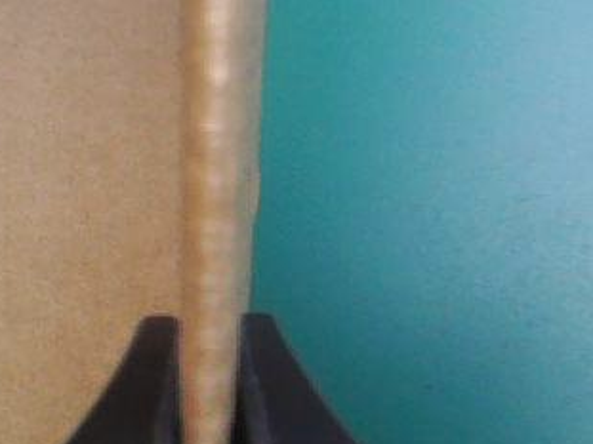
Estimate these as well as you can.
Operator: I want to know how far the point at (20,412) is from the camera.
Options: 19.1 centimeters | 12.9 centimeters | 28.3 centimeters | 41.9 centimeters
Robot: 19.1 centimeters
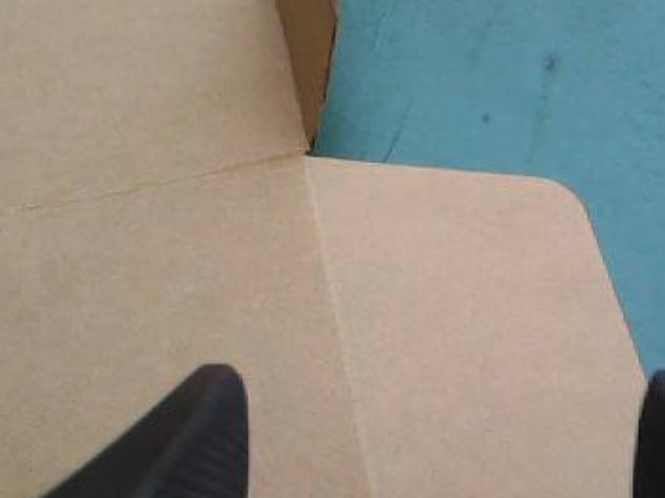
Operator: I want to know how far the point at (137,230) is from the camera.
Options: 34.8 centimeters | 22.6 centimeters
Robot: 34.8 centimeters
